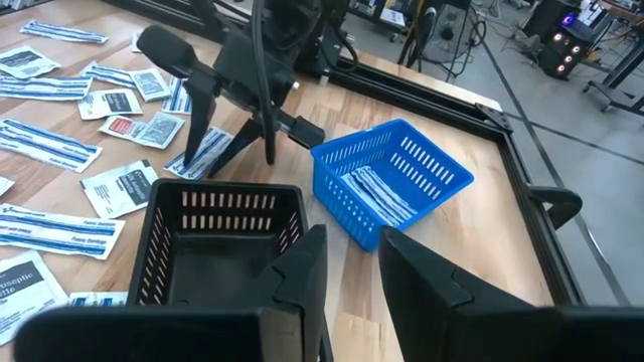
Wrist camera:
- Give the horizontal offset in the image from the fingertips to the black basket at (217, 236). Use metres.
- left: 0.102 meters
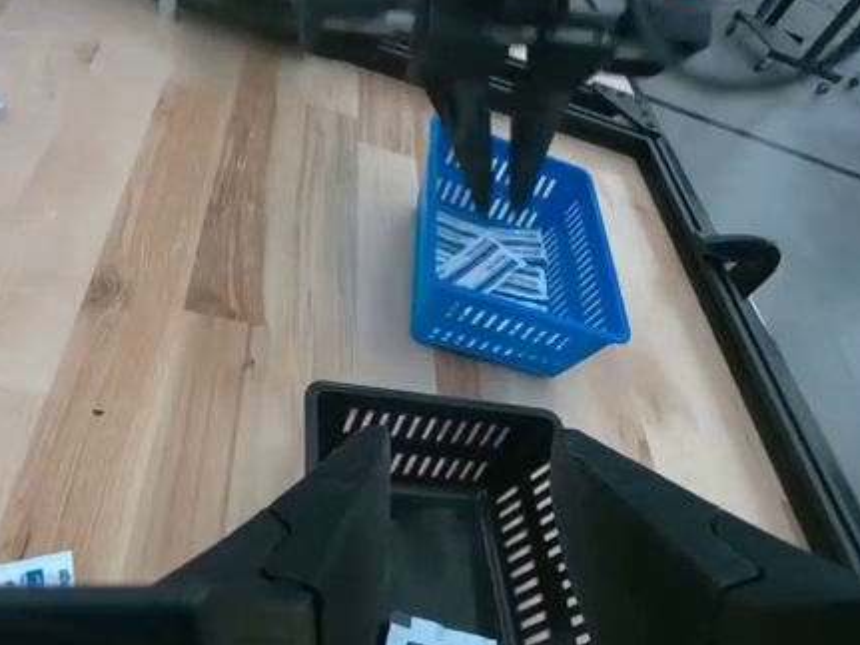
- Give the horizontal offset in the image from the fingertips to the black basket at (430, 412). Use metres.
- left: 0.003 meters
